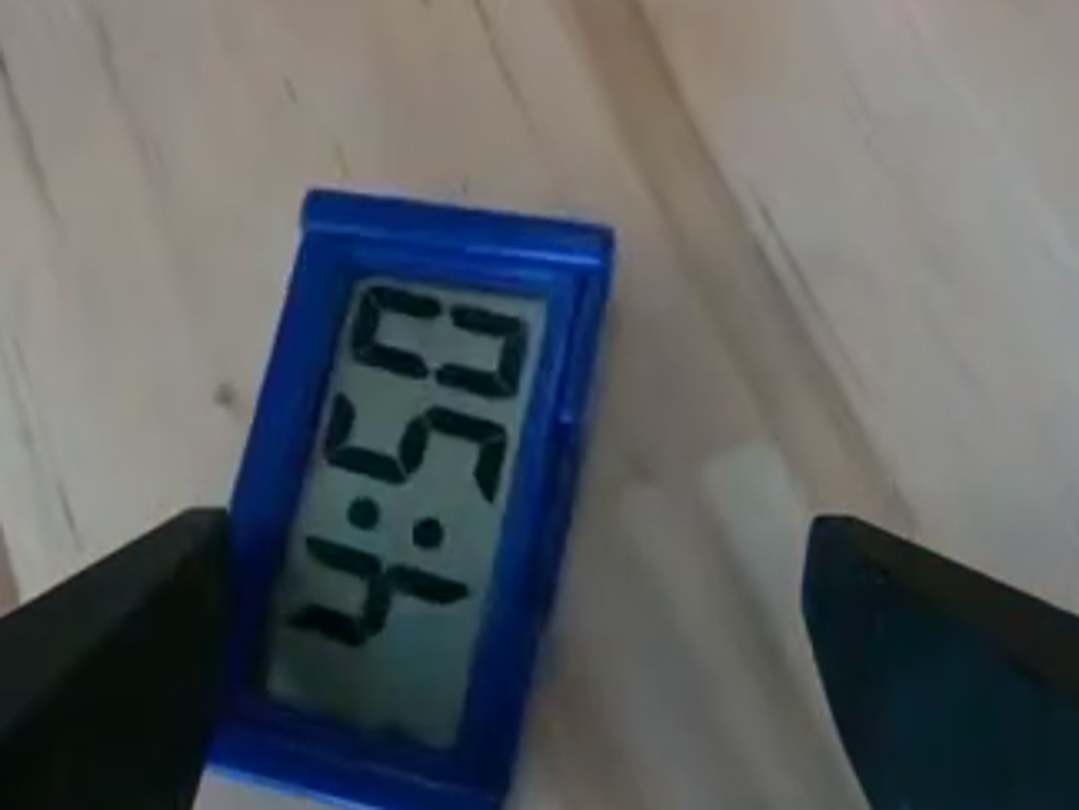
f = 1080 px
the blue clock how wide 3.5 cm
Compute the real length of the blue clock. 6.2 cm
